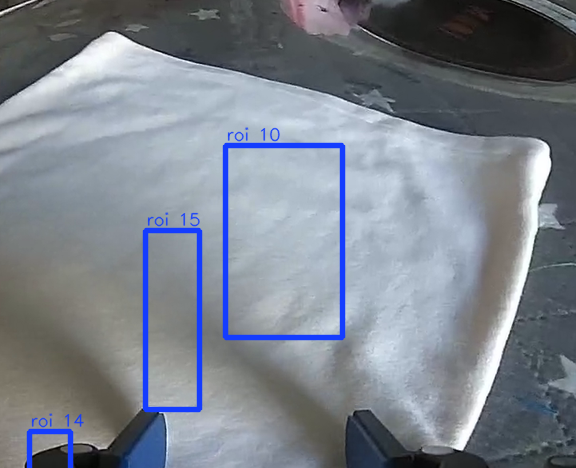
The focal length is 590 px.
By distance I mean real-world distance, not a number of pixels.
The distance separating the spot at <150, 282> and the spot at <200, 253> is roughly 0.9 in.
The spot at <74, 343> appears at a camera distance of 7.5 in.
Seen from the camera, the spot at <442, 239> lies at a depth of 9.4 in.
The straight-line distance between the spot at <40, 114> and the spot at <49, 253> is 4.6 in.
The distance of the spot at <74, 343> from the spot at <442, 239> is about 5.9 in.
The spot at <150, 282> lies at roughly 8.4 in from the camera.
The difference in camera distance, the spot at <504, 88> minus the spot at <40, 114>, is 2.8 in.
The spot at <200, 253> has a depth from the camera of 8.9 in.
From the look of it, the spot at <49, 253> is 8.8 in from the camera.
